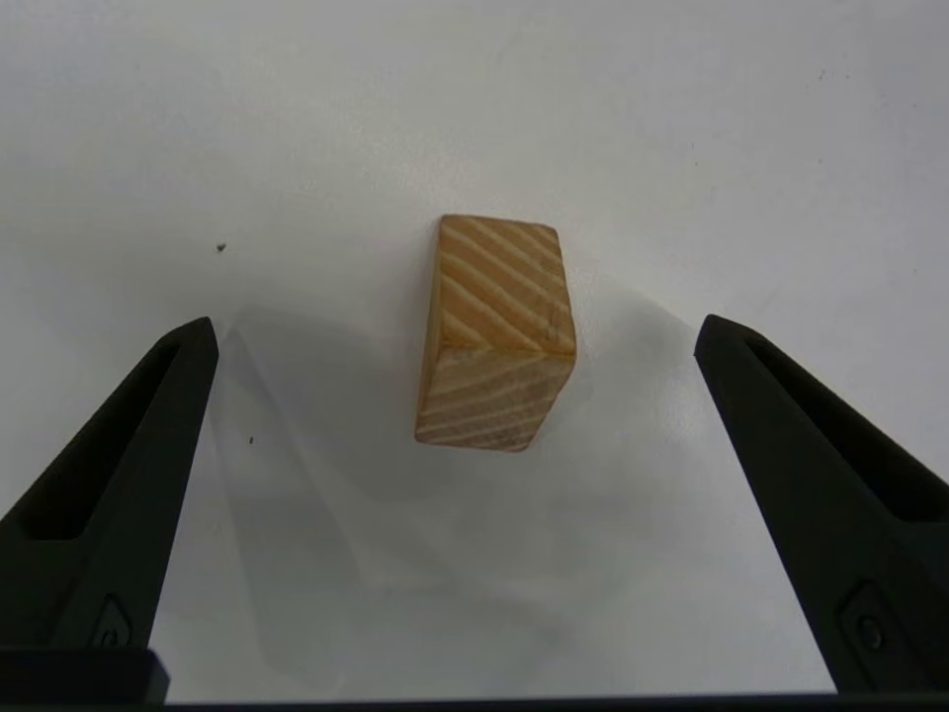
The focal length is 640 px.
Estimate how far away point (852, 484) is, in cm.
7.9
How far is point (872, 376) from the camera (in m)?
0.147
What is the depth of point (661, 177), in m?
0.135
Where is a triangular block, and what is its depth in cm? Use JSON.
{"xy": [495, 337], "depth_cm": 11.4}
